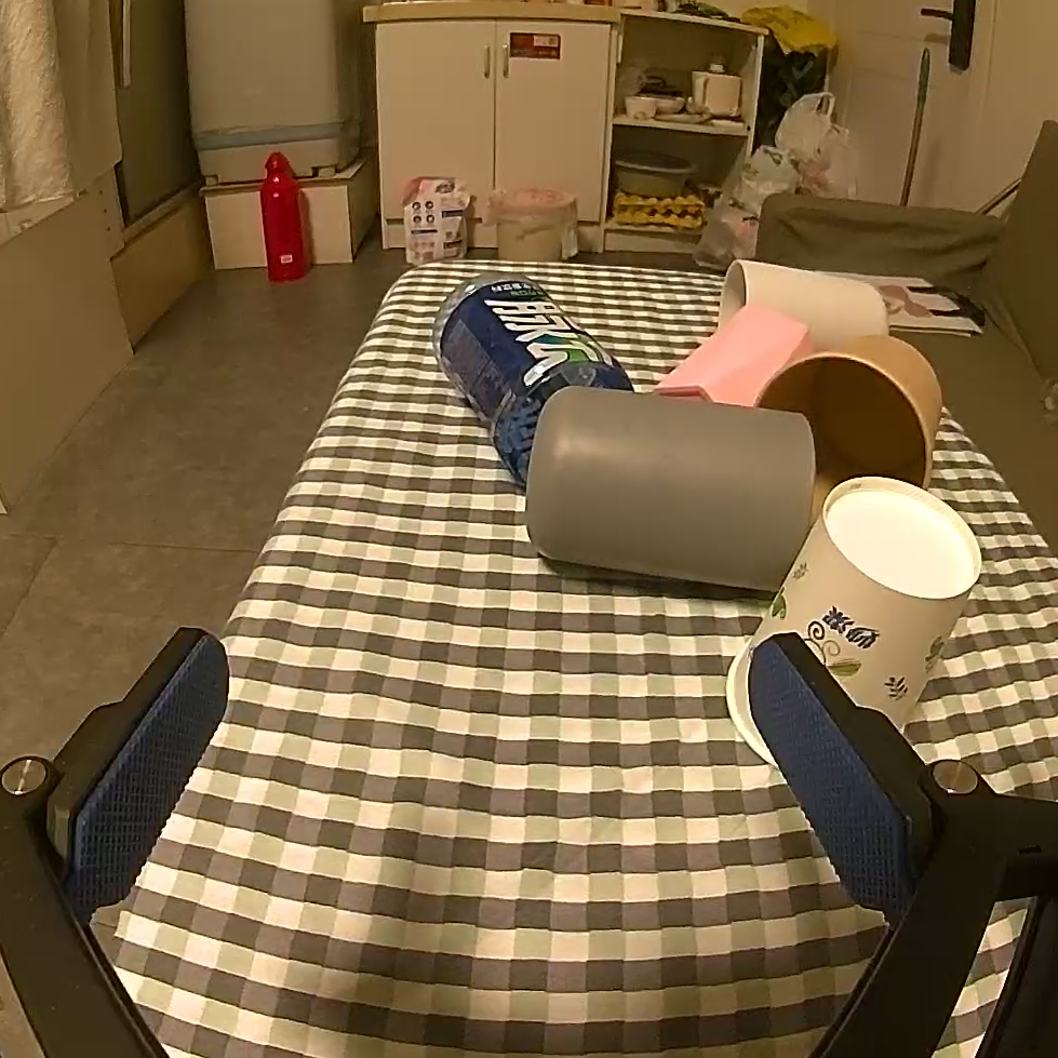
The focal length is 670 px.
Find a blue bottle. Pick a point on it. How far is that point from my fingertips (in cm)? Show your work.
Where the fingertips would meet: at (485, 624), depth ≈ 13.1 cm
Blue bottle: at (529, 356), depth ≈ 27.7 cm
Forward = object depth - fingertip depth = 27.7 - 13.1 = 14.6 cm
Right of the fingertips ≈ 1.8 cm
Down from the fingertips ≈ -7.5 cm
Distance = sqrt(forward^2 + right^2 + down^2) = sqrt(14.6^2 + 1.8^2 + (-7.5)^2) = 16.5 cm
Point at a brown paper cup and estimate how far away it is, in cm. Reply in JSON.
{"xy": [858, 404], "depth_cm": 31.4}
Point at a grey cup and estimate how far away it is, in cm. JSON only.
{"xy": [669, 501], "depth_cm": 22.6}
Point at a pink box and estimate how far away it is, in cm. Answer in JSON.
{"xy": [734, 361], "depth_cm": 30.2}
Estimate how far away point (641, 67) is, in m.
1.90
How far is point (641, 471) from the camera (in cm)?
22.7
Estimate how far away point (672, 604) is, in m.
0.25
